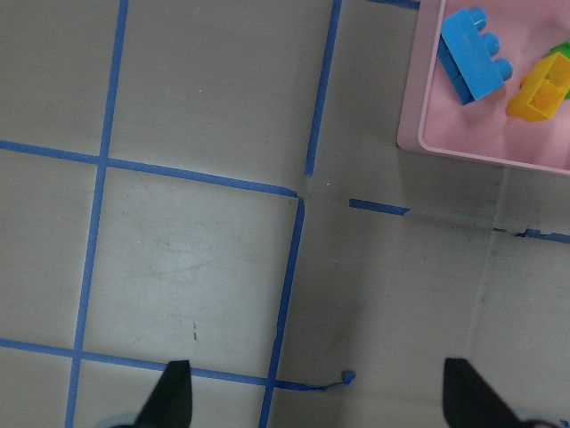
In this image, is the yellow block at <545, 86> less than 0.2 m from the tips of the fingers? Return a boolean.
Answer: false
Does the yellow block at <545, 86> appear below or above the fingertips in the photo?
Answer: above
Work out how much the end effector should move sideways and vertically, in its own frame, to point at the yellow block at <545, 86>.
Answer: right 0.263 m, up 0.163 m
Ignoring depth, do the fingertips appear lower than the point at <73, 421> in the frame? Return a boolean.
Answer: false
